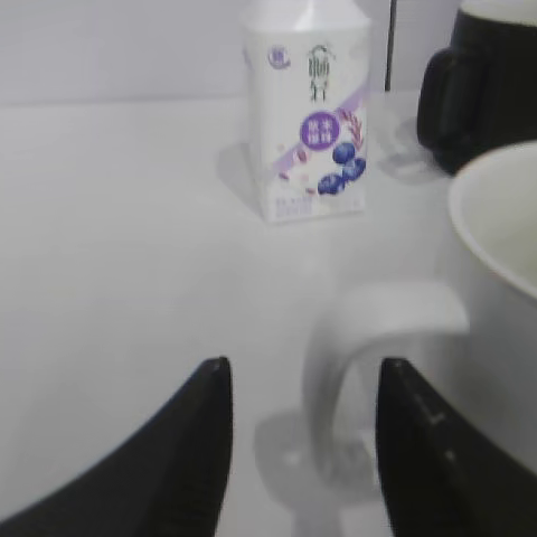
Centring the white cup at x=530, y=324 horizontally in the photo means moving it to the left.
to get centred horizontally in the frame, the dark cup at x=523, y=72 needs to go left.
Pushing the dark cup at x=523, y=72 to the white cup at x=530, y=324 moves it, in depth from the camera, closer
Along the image's vertical axis, the dark cup at x=523, y=72 is displaced from the white cup at x=530, y=324 in this direction: up.
